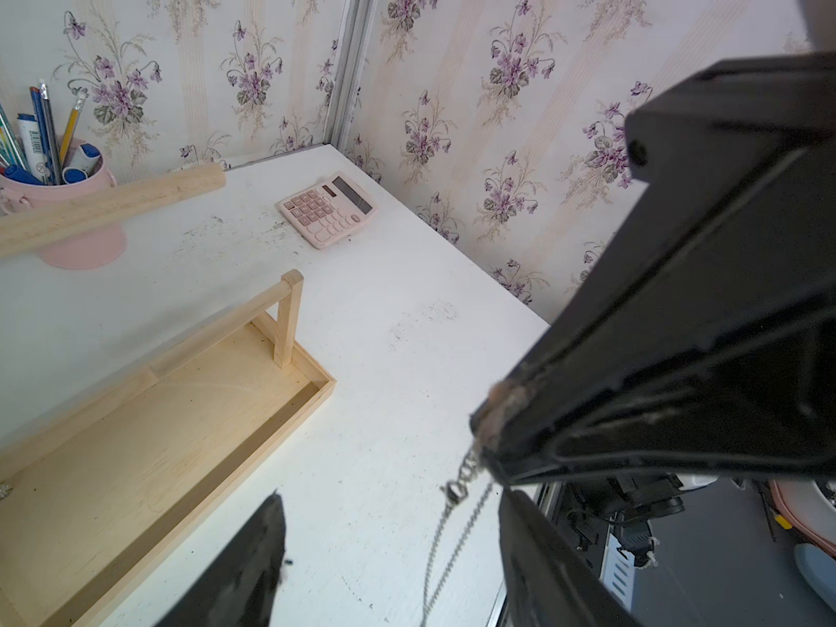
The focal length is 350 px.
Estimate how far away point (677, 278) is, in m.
0.06
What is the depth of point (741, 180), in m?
0.06
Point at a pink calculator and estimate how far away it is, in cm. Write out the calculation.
Location: (329, 210)
Endpoints: (296, 227), (365, 192)
Apparent size = sqrt((365 - 296)^2 + (227 - 192)^2) = 77 px
Actual size ≈ 14.8 cm
Distance from the camera = focal length * actual size / apparent size = 350 * 14.8 / 77 = 67.3 cm
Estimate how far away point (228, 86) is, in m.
0.59
